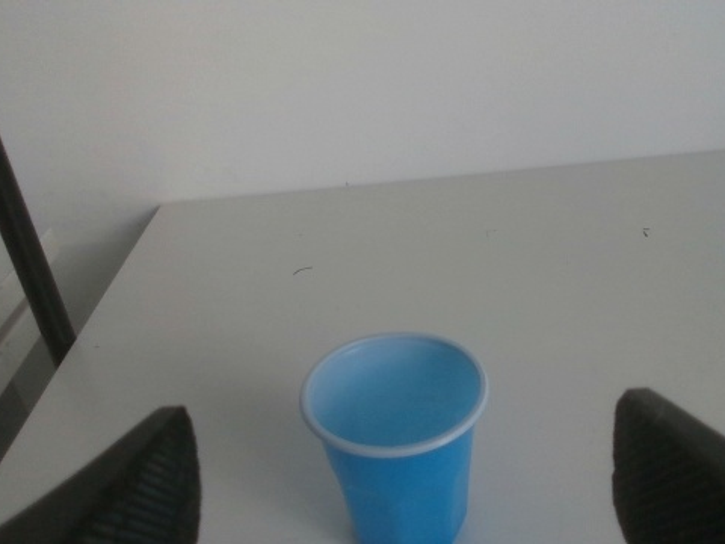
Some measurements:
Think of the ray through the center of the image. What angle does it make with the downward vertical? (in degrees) 60
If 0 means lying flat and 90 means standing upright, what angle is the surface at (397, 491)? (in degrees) 83
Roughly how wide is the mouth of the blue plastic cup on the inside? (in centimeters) 6.5
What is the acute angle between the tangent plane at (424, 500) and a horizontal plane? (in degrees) 82
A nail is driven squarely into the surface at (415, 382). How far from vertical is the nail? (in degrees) 82
